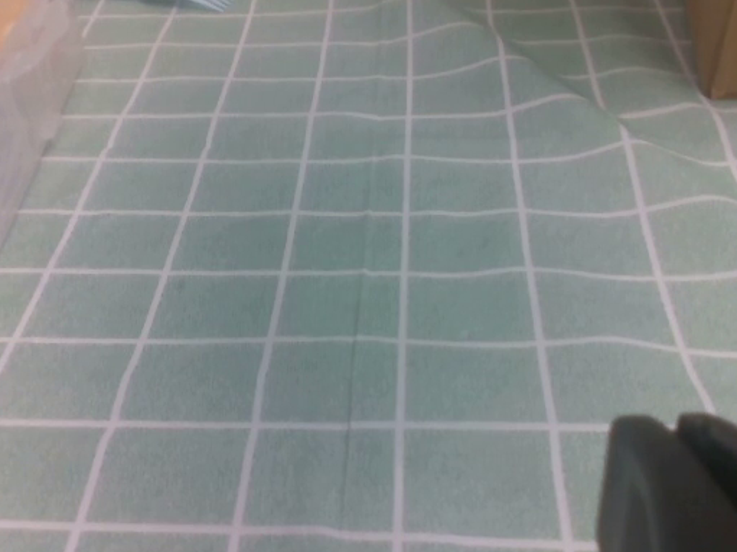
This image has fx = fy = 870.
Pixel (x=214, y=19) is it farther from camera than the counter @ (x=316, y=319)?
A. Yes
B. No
A
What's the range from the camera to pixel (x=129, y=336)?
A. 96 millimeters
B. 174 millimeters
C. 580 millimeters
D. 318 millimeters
D
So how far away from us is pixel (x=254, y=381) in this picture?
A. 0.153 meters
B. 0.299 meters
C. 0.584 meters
B
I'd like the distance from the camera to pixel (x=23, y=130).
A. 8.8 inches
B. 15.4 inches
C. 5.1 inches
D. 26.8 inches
B
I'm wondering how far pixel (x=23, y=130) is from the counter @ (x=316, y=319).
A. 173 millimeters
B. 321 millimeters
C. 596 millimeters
A
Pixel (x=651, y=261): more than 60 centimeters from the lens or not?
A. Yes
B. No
B
